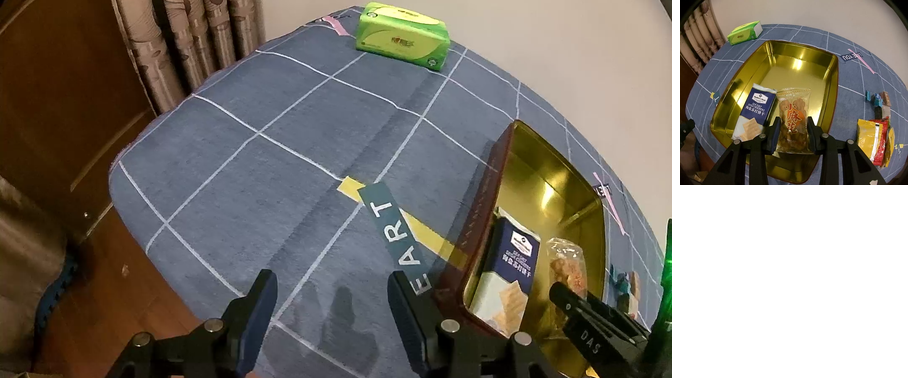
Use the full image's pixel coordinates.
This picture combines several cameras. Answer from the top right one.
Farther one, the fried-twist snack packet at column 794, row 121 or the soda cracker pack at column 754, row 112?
The soda cracker pack, it's more distant.
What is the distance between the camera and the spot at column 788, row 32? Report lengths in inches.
It's about 11.1 in away.
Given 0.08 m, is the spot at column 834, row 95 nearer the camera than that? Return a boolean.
false
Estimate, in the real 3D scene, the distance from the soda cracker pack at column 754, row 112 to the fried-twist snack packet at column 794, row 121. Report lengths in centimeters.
My estimate is 7.5 cm.
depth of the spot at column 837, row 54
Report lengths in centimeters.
Depth: 22.8 cm.
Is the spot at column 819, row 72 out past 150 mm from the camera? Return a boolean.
true
